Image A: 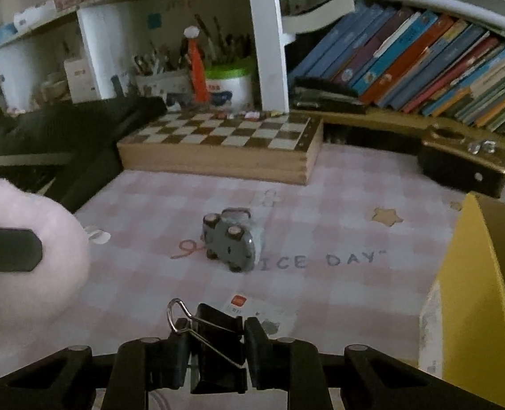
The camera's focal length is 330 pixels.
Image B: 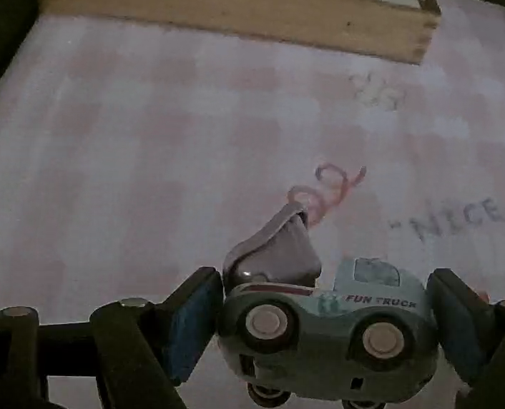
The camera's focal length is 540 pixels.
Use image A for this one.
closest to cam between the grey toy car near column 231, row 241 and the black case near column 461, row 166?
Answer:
Between the grey toy car near column 231, row 241 and the black case near column 461, row 166, the lens is nearest to the grey toy car.
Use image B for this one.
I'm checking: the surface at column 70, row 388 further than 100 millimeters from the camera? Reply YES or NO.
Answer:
YES
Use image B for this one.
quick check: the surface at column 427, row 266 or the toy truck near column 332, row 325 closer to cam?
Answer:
Between the surface at column 427, row 266 and the toy truck near column 332, row 325, the one closer to the camera is the toy truck near column 332, row 325.
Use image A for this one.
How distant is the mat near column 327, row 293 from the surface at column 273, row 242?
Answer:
The segment joining the surface at column 273, row 242 and the mat near column 327, row 293 has a length of 81 millimeters.
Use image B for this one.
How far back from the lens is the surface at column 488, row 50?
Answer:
The surface at column 488, row 50 lies at roughly 405 millimeters from the camera.
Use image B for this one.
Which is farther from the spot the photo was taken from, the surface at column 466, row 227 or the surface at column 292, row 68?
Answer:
Between the surface at column 466, row 227 and the surface at column 292, row 68, the greater distance from the camera belongs to the surface at column 292, row 68.
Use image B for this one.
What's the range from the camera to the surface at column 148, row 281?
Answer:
The distance from the camera to the surface at column 148, row 281 comes out to 235 millimeters.
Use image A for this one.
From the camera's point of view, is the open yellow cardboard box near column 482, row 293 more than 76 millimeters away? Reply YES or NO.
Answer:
YES
